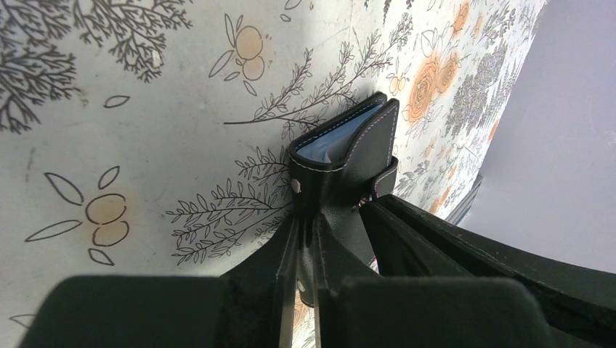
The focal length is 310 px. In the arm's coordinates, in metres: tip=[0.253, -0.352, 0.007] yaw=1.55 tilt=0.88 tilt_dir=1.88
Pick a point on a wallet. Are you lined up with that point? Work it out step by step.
Wallet: at (343, 163)
Spot straight below the gripper: (297, 211)
Error right in the image ≈ 0.004 m
Error up in the image ≈ 0.035 m
Image right, in the arm's axes = (cos(yaw), sin(yaw)) = (cos(1.55), sin(1.55)) = (0.021, 1.000)
Image up, in the arm's axes = (-sin(yaw), cos(yaw)) = (-1.000, 0.021)
Move = error right × image right + error up × image up = 0.004 × (0.021, 1.000) + 0.035 × (-1.000, 0.021) = (-0.035, 0.005) m
New position = tip + move = (0.253, -0.352) + (-0.035, 0.005) = (0.218, -0.347) m
Length of the move = √((-0.035)² + 0.005²) = 0.035 m
Lined up (within 0.02 m)? 0.035 ≥ 0.02, so no
